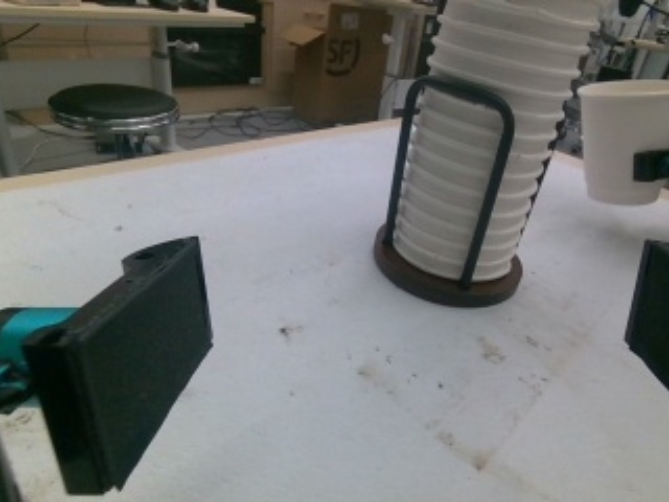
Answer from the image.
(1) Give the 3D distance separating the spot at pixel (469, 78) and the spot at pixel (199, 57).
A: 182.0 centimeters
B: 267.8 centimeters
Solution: B: 267.8 centimeters
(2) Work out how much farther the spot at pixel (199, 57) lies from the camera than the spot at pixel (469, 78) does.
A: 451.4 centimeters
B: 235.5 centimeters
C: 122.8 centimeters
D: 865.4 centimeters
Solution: B: 235.5 centimeters
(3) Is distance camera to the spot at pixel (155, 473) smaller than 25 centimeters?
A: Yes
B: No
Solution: A: Yes
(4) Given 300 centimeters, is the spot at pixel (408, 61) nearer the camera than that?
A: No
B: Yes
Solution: B: Yes
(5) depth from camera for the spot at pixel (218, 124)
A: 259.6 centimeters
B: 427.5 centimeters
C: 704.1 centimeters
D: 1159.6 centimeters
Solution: A: 259.6 centimeters
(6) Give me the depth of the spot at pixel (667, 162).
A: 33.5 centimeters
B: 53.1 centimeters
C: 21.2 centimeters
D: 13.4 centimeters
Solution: A: 33.5 centimeters
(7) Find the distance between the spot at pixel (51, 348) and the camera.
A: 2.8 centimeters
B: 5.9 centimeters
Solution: B: 5.9 centimeters
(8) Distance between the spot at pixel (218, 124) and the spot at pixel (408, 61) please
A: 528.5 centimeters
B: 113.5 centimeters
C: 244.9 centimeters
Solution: B: 113.5 centimeters
